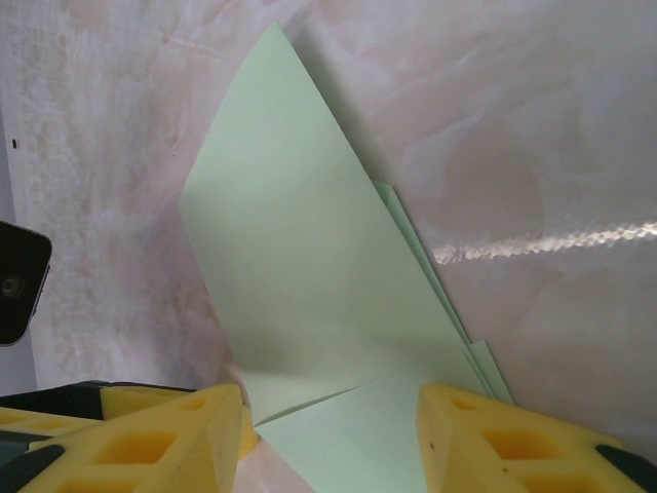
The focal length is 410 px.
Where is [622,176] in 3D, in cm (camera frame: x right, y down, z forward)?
(4.9, -1.3, 6.7)

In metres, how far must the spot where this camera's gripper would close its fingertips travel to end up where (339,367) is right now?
0.022

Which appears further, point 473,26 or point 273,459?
point 273,459

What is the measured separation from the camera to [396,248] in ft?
0.324

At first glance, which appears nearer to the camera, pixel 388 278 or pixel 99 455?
pixel 99 455

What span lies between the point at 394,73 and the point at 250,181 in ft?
0.201

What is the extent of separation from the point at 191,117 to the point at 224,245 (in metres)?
0.058

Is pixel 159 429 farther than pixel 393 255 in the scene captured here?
No

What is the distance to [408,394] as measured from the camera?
99mm

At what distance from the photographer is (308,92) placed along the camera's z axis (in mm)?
116

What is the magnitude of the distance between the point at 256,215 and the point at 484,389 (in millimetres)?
87

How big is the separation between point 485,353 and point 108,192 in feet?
0.782

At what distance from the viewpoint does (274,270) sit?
0.132m

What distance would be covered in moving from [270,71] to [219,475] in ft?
0.366

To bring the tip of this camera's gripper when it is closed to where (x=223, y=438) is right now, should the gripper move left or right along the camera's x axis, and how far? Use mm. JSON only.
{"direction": "left", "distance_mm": 22}

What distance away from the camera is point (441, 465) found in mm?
76

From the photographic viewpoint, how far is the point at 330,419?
11.9cm

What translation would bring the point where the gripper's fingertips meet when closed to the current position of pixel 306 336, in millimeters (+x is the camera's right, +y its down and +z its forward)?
(-8, -9, 30)

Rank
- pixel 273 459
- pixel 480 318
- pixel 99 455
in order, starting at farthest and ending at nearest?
pixel 273 459
pixel 480 318
pixel 99 455

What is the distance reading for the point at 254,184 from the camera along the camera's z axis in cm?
13.6

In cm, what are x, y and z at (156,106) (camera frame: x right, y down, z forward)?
(-8.1, -6.8, 18.8)

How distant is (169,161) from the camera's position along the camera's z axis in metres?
0.183

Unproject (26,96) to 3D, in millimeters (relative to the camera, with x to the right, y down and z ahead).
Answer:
(-294, -151, 388)

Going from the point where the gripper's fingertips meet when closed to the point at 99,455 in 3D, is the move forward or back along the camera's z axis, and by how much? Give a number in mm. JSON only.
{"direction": "back", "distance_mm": 30}

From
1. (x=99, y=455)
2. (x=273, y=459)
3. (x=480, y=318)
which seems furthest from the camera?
(x=273, y=459)

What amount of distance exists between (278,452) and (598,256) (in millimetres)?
119

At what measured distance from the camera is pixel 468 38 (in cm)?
8.4
